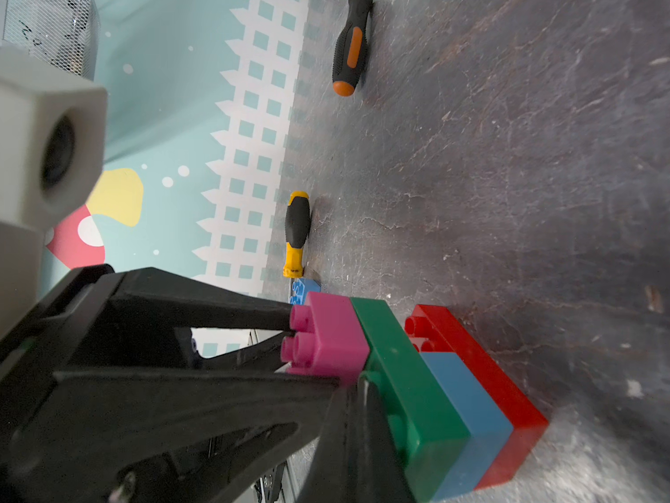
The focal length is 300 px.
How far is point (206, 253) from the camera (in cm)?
66.7
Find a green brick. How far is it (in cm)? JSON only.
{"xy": [426, 422], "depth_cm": 8.1}
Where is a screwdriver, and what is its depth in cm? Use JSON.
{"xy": [351, 45], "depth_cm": 28.9}
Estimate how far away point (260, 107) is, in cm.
67.1
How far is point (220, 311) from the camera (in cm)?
12.4
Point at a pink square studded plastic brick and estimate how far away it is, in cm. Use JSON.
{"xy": [328, 350], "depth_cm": 10.0}
